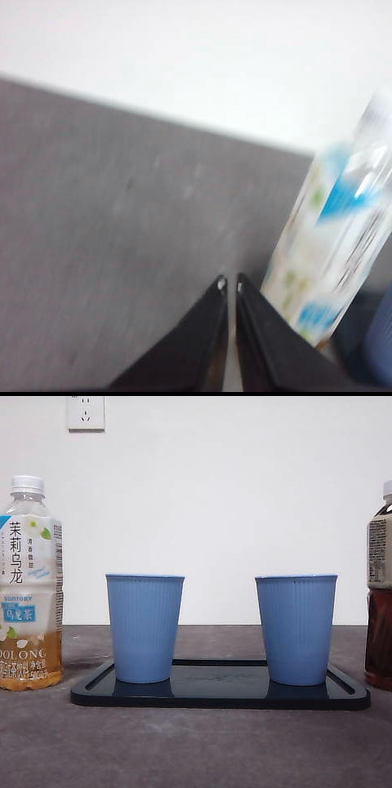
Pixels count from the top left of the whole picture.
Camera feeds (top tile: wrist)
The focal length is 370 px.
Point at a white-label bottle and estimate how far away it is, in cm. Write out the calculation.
Location: (342, 225)
Edge pixels: (301, 188), (388, 237)
Size in the image = √((388 − 301)² + (237 − 188)²) = 100 px
True size ≈ 6.2 cm
Depth = focal length × true size ÷ size in the image = 370 × 6.2 ÷ 100 = 22.9 cm
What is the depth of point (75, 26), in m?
0.616
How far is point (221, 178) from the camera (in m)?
0.568
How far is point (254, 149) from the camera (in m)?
0.722
